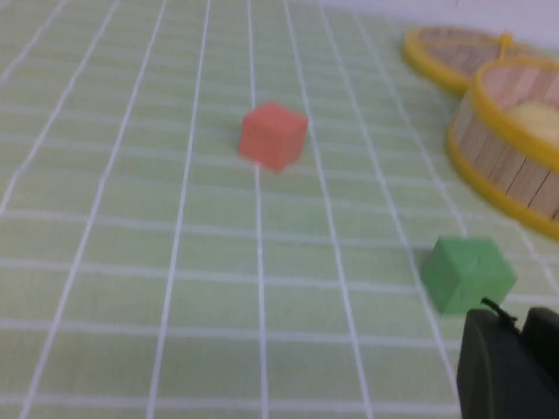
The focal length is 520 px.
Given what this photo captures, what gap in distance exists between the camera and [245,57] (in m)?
0.484

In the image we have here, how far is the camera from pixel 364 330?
0.815 ft

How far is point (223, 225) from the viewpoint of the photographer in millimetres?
293

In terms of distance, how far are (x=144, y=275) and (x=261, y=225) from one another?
2.88 inches

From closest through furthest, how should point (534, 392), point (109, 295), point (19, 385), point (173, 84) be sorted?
point (534, 392) → point (19, 385) → point (109, 295) → point (173, 84)

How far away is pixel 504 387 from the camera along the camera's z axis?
0.085 m

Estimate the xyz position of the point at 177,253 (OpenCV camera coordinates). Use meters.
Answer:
(-0.051, 0.022, 0.270)

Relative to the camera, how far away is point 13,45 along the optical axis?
42.4 centimetres

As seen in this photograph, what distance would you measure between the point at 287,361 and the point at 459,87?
0.358 meters

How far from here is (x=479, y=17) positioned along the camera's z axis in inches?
25.96

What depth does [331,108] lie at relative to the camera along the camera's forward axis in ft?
1.414

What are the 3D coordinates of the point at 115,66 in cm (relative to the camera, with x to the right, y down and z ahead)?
(-12.9, -11.4, 42.7)

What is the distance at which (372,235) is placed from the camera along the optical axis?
12.11 inches

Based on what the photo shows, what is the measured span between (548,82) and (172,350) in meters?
0.393

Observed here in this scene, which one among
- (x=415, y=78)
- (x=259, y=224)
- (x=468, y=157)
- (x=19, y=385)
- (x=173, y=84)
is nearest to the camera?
(x=19, y=385)

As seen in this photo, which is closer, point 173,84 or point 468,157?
point 468,157

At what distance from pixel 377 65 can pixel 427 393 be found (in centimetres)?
37.6

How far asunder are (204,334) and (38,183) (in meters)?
0.137

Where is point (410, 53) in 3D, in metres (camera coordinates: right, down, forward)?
(0.132, -0.157, 0.528)

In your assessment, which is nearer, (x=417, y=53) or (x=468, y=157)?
(x=468, y=157)

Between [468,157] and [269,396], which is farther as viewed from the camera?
[468,157]

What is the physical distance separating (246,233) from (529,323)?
0.659 ft

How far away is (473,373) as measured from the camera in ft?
0.344
